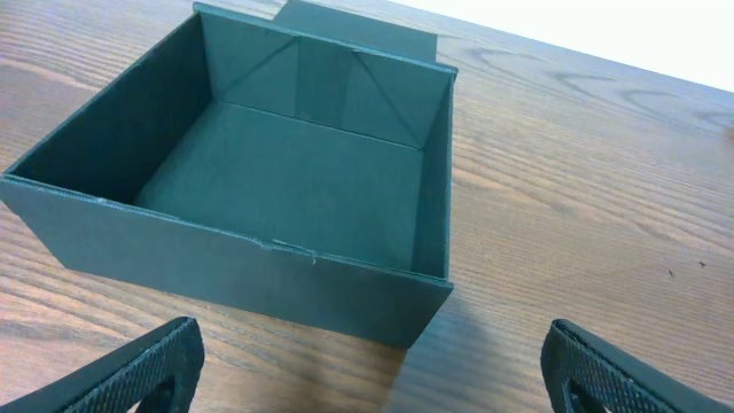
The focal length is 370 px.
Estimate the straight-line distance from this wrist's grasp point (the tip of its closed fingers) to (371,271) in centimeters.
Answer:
6.3

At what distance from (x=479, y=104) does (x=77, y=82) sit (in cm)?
38.1

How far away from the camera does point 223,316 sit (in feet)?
0.700

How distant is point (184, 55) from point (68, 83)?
5.27 inches

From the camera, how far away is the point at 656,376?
0.065m

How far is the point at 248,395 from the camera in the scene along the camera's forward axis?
0.190 meters

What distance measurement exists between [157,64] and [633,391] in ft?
0.914

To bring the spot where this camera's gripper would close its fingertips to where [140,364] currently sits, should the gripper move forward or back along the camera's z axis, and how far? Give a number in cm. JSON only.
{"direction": "back", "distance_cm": 2.3}

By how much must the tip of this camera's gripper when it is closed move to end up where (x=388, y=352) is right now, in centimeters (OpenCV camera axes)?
(1.2, 5.1, 12.1)

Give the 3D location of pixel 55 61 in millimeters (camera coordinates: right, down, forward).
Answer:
(-281, -130, 329)

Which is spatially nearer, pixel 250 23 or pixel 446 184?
pixel 446 184

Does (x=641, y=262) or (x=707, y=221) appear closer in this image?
(x=641, y=262)

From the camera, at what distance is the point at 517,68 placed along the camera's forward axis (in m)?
0.475

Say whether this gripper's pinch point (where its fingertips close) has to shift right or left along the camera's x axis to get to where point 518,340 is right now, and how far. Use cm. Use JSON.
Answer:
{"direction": "right", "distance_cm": 9.5}

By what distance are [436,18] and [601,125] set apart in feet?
0.878

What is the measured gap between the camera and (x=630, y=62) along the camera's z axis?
1.824 feet

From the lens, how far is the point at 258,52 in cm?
28.7

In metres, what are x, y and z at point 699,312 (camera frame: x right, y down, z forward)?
(0.244, 0.078, 0.273)

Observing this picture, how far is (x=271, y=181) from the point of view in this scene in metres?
0.281

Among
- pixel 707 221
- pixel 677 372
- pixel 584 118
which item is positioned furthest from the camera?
pixel 584 118

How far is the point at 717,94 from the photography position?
20.92 inches

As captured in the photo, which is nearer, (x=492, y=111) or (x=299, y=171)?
(x=299, y=171)

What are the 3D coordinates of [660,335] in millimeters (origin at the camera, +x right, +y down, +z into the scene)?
(200, 89, 254)

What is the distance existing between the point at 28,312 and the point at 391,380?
7.82 inches

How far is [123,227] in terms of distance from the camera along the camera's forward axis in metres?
0.166

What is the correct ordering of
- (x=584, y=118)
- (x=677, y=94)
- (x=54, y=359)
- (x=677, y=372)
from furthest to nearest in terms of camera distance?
(x=677, y=94) → (x=584, y=118) → (x=677, y=372) → (x=54, y=359)

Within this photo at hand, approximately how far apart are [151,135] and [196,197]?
5.0 cm
